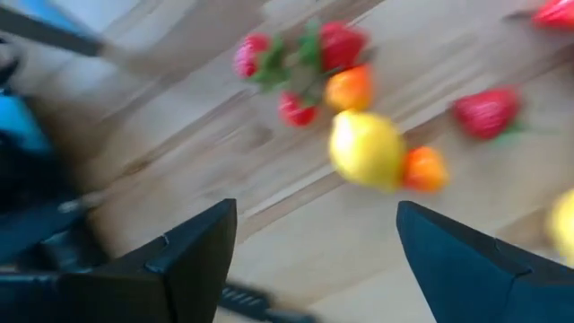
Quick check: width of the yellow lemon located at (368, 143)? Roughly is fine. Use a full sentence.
Measured across, the yellow lemon located at (368, 143) comes to 2in.
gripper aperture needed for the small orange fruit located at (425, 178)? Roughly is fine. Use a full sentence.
The small orange fruit located at (425, 178) measures 1in across.
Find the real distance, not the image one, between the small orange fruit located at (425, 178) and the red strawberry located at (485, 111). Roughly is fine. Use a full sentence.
Measured in 3D, the distance from the small orange fruit located at (425, 178) to the red strawberry located at (485, 111) is 2in.
